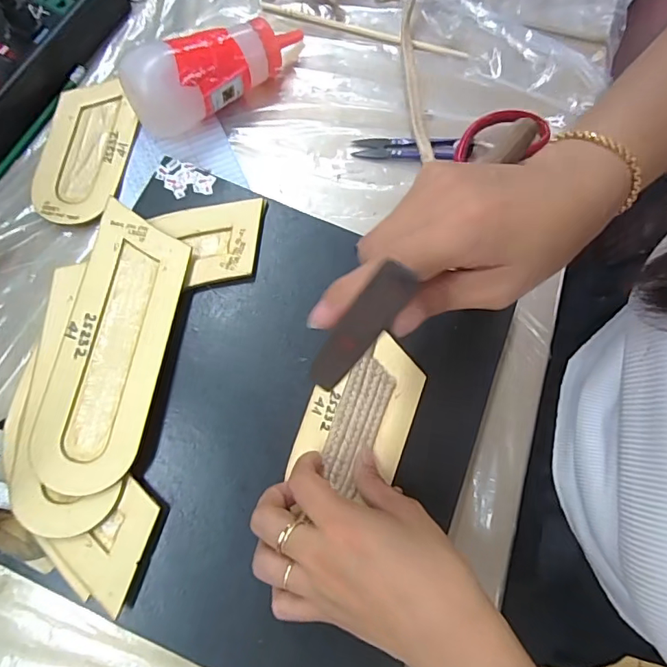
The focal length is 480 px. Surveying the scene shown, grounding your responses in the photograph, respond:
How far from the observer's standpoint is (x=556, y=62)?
17.14 inches

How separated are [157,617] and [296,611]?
0.321 ft

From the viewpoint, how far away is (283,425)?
0.34m

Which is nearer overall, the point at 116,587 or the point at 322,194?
the point at 116,587

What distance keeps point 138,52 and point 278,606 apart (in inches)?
15.51

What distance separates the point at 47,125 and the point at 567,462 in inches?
19.35

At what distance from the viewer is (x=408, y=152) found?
1.345 feet

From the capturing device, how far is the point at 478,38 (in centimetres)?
44.4

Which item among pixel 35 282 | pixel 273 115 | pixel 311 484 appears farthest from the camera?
pixel 273 115

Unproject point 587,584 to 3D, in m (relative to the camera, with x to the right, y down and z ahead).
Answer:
(0.177, 0.176, 0.336)

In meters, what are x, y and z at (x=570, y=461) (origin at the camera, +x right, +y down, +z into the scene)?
(0.158, 0.085, 0.321)

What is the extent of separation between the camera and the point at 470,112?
16.69 inches

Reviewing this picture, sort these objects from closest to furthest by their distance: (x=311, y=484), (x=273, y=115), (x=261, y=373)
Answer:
(x=311, y=484) < (x=261, y=373) < (x=273, y=115)

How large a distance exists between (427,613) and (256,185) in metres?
0.33

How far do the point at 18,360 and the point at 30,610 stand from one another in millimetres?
170

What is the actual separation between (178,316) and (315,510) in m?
0.17

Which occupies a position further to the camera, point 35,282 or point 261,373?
point 35,282

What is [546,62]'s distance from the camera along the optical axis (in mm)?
436

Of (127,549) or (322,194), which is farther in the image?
(322,194)

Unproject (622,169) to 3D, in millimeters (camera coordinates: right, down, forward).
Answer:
(147, -83, 244)

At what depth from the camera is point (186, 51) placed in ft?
1.22

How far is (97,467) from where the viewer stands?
0.30m

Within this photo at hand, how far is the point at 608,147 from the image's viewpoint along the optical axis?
0.821 ft
